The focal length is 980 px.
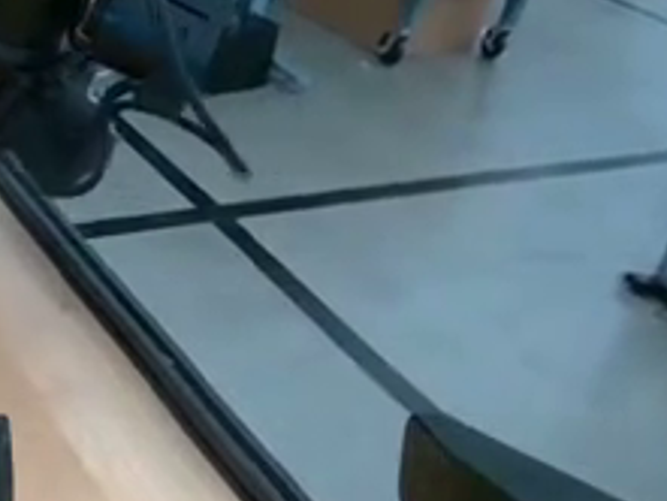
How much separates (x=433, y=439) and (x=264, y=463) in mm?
402

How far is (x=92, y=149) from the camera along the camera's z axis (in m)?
0.537

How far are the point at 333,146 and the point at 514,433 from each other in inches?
48.36

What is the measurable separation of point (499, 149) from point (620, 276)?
0.713 metres

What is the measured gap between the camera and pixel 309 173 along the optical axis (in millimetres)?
2800

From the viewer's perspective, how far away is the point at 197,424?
0.513m

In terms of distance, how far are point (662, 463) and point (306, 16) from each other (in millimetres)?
2341

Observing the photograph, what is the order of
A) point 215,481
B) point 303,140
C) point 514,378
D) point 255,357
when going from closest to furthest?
point 215,481 < point 255,357 < point 514,378 < point 303,140

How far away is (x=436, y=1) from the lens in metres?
3.734

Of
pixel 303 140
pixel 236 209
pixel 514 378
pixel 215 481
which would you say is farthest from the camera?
pixel 303 140

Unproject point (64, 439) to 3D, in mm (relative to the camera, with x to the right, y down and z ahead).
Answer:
(-138, 98, 485)

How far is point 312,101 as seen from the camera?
3260 millimetres

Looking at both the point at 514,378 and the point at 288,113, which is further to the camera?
the point at 288,113

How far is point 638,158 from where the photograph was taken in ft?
11.607

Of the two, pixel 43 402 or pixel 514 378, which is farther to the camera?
pixel 514 378

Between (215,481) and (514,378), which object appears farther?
(514,378)

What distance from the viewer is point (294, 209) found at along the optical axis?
2604mm

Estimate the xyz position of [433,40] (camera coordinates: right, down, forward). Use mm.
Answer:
(346, -786, 3861)

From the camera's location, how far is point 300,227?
2532 millimetres

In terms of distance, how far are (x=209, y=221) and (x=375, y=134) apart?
35.30 inches

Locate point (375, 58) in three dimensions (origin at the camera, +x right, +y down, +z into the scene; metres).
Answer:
(0.133, -0.711, 3.772)

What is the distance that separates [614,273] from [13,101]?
2.422m

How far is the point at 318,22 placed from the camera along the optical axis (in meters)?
3.874
